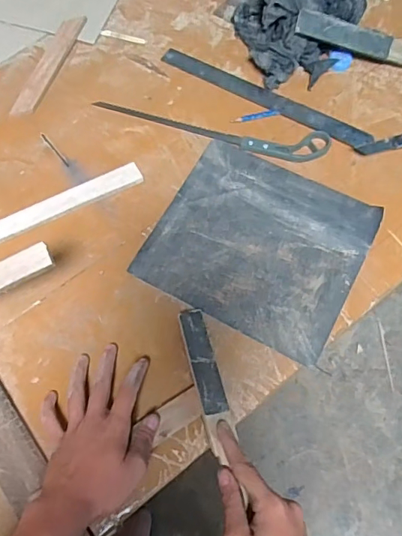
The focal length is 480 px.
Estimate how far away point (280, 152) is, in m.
0.649
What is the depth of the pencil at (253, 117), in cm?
66.4
